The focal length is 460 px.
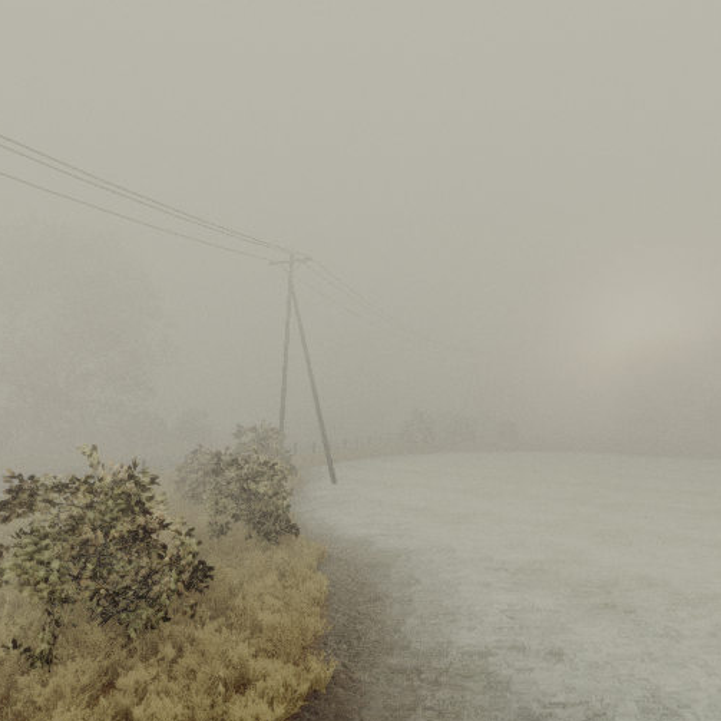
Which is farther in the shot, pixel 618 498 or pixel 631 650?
pixel 618 498

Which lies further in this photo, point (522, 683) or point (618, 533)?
point (618, 533)

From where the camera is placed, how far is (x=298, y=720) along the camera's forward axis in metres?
5.37

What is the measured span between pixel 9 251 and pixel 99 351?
10661 millimetres

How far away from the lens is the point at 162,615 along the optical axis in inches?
271

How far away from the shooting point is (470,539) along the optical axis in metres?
13.6

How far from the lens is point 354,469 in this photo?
97.8 feet

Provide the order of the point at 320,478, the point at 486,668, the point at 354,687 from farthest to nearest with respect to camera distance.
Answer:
the point at 320,478 → the point at 486,668 → the point at 354,687

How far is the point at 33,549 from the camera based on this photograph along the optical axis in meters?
6.07

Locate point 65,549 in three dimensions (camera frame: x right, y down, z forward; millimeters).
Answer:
(-4106, 2693, 6530)

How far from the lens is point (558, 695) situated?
5838 mm

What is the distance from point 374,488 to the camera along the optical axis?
2289 cm

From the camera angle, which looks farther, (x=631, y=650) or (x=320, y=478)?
(x=320, y=478)

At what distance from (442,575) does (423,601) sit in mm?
1627

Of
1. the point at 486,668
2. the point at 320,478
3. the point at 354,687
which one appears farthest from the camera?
the point at 320,478

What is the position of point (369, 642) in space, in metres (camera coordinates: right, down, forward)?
(0.15, 4.72, 7.25)
